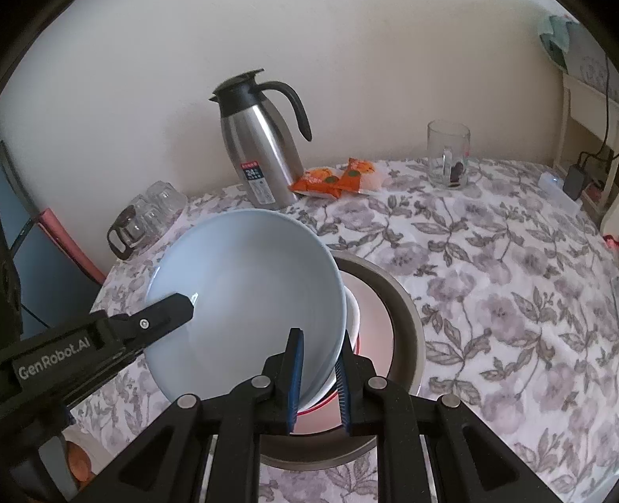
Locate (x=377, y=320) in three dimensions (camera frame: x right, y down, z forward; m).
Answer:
(0.064, 0.064, 0.215)

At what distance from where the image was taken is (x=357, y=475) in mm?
160

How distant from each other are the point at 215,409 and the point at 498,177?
578 millimetres

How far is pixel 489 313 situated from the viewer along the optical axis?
0.753 ft

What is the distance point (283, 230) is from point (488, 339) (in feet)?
0.848

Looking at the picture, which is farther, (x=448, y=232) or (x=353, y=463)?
(x=448, y=232)

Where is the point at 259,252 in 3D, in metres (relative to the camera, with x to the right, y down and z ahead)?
(-0.032, 0.000, 0.150)

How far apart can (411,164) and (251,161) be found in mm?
334

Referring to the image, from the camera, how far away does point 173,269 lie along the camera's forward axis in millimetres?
136

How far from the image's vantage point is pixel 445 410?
54mm

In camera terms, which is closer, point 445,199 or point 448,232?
point 448,232

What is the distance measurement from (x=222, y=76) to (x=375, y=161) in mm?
418

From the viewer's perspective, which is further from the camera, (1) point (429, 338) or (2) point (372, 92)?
(2) point (372, 92)

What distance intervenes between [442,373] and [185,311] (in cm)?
25.0

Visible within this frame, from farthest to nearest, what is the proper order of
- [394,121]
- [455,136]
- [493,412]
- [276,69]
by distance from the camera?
[394,121] → [276,69] → [455,136] → [493,412]

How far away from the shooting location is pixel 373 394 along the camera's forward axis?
2.62 inches

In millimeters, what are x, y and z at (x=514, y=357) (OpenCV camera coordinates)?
(237, 116, 183)

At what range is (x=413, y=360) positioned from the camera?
7.11 inches

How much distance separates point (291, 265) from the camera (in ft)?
0.457

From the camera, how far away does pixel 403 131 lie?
18.98 inches

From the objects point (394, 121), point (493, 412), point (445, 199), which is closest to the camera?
point (493, 412)

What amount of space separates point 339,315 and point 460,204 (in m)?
0.374

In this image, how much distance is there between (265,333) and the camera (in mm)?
143
